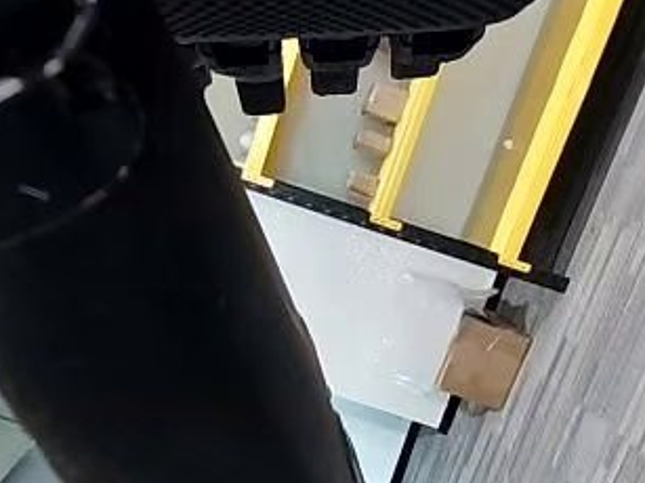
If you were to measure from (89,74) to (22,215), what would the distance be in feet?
0.044

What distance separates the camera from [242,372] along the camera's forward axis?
6.7cm

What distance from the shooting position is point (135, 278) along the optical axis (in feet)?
0.194

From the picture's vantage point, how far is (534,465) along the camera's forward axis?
1667 mm

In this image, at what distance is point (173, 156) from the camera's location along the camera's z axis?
60 millimetres

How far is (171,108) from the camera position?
0.060 metres

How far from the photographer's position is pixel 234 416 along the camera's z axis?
2.72 inches

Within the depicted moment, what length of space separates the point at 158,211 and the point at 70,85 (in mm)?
13

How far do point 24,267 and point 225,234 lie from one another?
19mm

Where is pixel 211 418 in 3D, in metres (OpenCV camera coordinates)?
(-0.012, 0.020, 0.069)

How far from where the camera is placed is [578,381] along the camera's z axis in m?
1.595

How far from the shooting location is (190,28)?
72mm

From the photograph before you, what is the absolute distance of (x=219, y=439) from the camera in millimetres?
70

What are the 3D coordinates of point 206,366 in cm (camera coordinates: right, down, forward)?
(-1.2, 1.3, 6.6)

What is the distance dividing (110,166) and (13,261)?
0.012 metres

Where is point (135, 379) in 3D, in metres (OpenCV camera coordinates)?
(-0.019, 0.014, 0.063)
